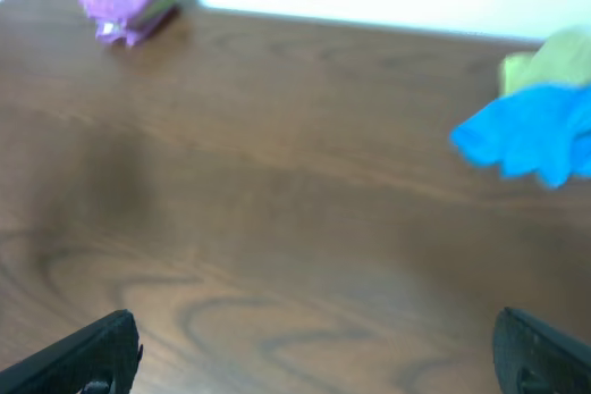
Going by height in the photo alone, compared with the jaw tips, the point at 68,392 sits lower.
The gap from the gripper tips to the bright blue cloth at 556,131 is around 45 cm.
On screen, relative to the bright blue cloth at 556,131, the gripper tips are lower.
